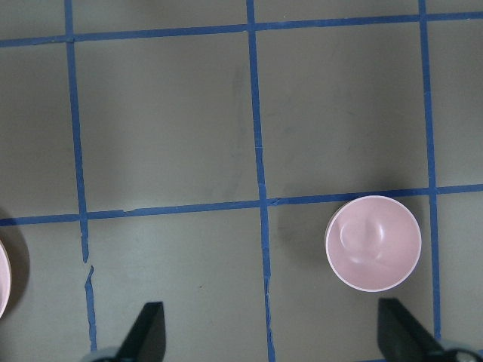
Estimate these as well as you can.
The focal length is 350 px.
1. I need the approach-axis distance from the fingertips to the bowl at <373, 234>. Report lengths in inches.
12.4 inches or so.
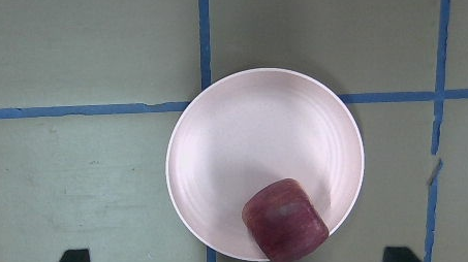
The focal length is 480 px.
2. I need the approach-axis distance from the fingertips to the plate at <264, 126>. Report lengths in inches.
13.3 inches or so.
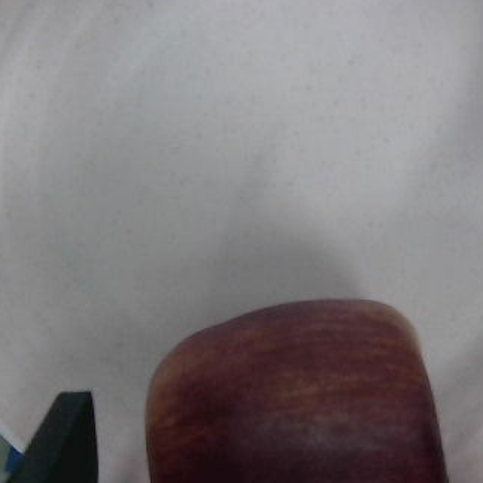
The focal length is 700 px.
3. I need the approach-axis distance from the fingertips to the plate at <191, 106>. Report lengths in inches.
1.2 inches or so.
